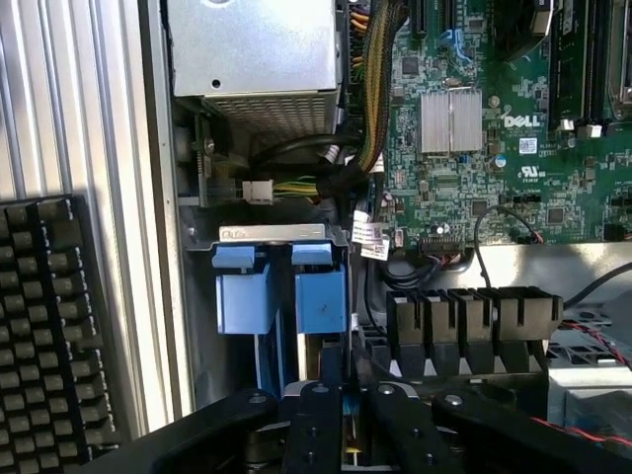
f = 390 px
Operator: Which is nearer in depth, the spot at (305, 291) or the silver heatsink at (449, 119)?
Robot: The spot at (305, 291)
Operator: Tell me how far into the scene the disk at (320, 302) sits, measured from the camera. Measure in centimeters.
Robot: 16.8 cm
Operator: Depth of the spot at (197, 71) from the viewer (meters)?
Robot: 0.148 m
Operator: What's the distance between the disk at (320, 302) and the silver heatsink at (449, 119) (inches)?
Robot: 7.4 in
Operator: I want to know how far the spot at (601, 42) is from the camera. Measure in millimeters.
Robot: 273 mm
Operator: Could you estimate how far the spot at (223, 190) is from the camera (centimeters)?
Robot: 17.8 cm
